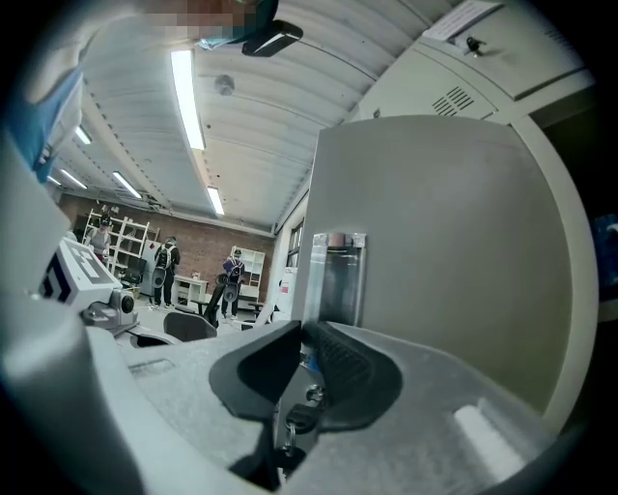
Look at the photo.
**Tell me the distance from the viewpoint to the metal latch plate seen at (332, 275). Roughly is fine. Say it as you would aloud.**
Eleven centimetres

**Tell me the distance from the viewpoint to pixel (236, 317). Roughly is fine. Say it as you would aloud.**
Three hundred nineteen centimetres

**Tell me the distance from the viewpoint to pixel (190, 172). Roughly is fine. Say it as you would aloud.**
Two hundred thirty-one centimetres

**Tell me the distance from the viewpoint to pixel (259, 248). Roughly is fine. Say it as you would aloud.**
Four hundred sixty-five centimetres

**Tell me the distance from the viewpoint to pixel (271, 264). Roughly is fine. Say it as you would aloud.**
Four hundred fifty-eight centimetres

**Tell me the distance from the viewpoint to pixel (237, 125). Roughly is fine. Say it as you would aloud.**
One hundred forty-seven centimetres

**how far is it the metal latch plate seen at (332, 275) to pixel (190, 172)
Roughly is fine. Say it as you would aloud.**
Three hundred sixty-seven centimetres

